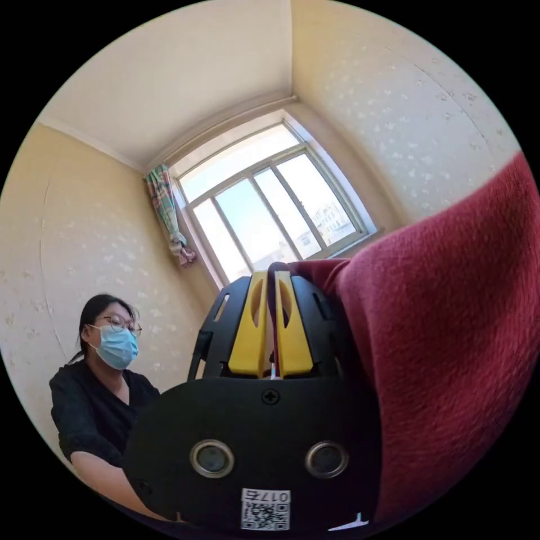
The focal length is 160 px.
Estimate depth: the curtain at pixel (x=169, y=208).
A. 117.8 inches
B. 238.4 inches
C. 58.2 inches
C. 58.2 inches
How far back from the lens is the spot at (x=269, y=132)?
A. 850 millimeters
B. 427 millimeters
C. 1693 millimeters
C. 1693 millimeters
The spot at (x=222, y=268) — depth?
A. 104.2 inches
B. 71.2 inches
B. 71.2 inches
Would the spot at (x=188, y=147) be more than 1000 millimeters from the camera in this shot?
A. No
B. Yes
B. Yes
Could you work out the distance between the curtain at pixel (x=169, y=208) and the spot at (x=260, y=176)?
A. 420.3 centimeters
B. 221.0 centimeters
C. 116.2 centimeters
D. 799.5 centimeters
C. 116.2 centimeters
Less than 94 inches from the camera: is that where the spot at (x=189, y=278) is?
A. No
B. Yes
B. Yes
